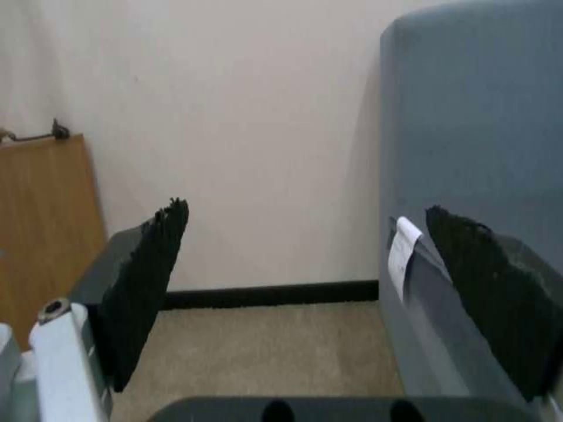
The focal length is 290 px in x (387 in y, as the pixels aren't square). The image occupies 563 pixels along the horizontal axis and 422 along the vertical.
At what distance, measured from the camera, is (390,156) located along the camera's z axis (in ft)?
2.159

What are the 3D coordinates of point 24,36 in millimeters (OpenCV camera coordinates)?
(-713, -368, 801)

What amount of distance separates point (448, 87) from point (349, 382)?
520mm

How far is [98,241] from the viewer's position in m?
0.858

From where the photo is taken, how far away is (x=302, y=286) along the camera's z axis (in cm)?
89.0

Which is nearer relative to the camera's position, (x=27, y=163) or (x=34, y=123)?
(x=27, y=163)

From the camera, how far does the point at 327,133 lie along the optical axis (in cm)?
79.5

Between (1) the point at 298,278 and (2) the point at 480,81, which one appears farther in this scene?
(1) the point at 298,278

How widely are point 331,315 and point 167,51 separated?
72.6 centimetres

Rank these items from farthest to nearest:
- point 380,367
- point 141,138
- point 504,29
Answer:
point 141,138 → point 380,367 → point 504,29

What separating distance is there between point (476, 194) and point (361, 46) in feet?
1.264

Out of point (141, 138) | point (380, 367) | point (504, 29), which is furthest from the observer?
point (141, 138)

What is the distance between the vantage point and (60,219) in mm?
729

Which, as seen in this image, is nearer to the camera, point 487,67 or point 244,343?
point 487,67

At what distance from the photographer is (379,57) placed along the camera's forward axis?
742 mm

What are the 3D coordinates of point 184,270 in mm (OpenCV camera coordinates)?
(-307, 138, 910)

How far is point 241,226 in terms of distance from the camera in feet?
2.848

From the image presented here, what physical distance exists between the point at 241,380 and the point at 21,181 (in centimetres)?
59.7

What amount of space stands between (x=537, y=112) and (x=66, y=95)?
115.5 cm

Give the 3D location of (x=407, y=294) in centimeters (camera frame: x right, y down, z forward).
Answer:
(19.8, 9.7, 45.0)

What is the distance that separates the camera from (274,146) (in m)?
0.813

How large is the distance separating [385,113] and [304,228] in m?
0.327

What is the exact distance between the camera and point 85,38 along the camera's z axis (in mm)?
790
